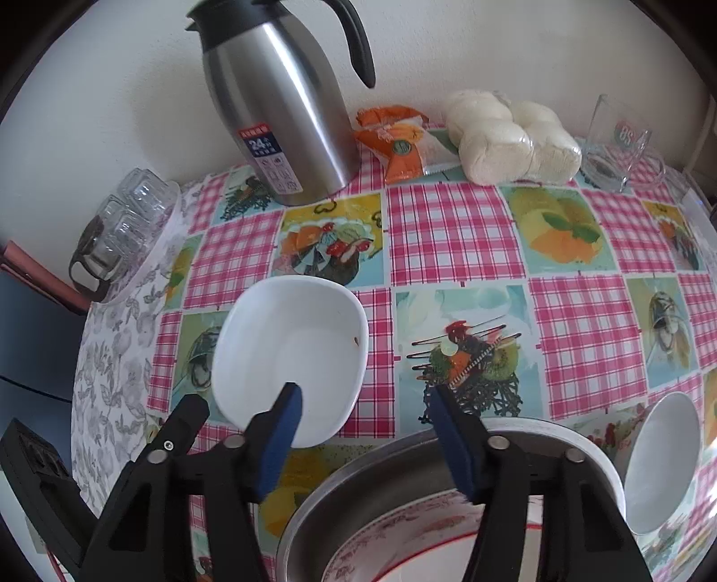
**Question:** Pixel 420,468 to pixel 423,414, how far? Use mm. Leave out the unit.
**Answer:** 64

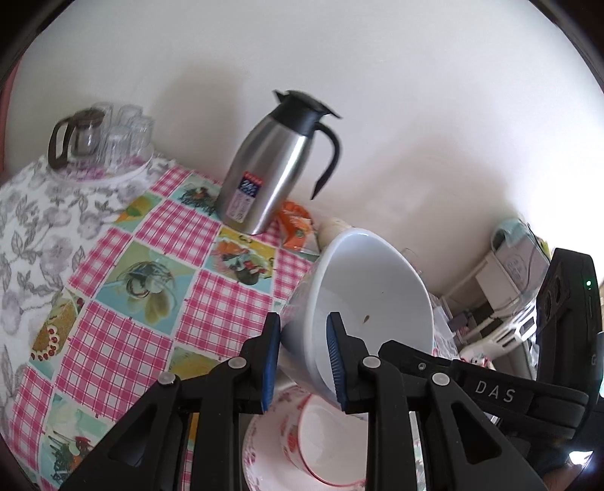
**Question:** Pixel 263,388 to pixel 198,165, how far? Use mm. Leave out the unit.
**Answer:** 563

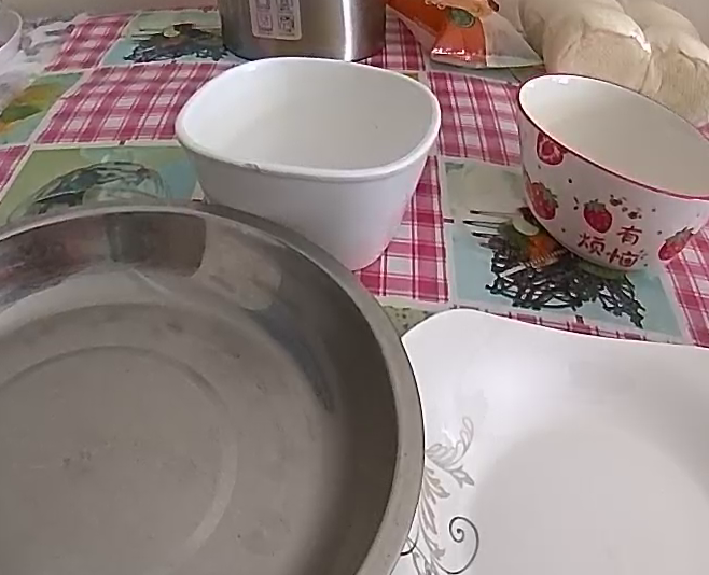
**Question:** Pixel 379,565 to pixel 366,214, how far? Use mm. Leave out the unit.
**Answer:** 149

